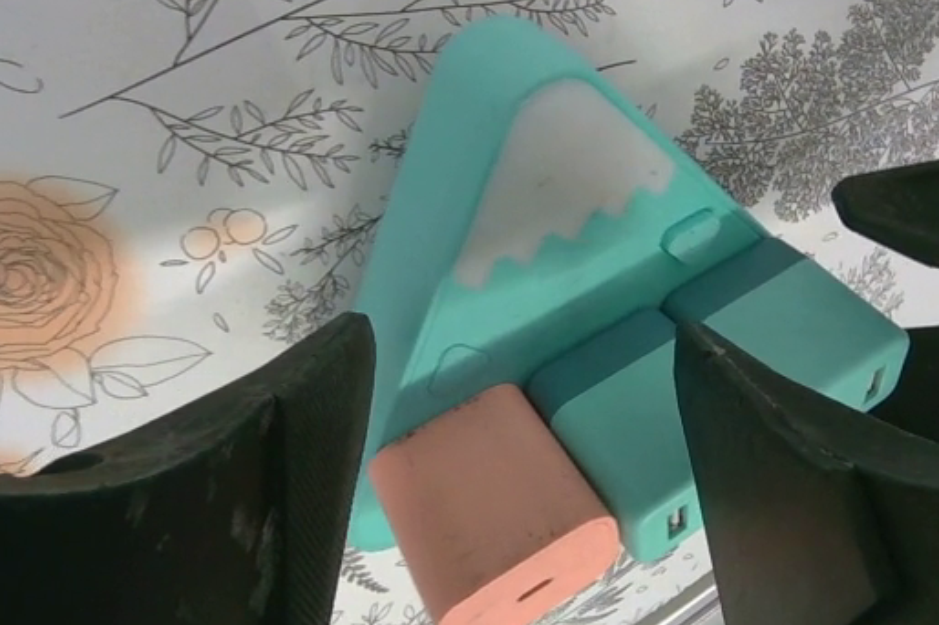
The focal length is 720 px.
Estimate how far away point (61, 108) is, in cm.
14.4
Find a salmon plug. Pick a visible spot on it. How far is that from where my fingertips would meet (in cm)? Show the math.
Where the fingertips would meet: pixel (521, 331), depth ≈ 14.9 cm
Salmon plug: pixel (495, 523), depth ≈ 14.6 cm
Ahead = object depth - fingertip depth = 14.6 - 14.9 = -0.3 cm
Right of the fingertips ≈ -0.5 cm
Down from the fingertips ≈ 3.9 cm
Distance = √(ahead² + right² + down²) = √((-0.3)² + (-0.5)² + 3.9²) = 3.9 cm
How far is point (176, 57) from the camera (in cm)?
15.0
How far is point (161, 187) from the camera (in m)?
0.158
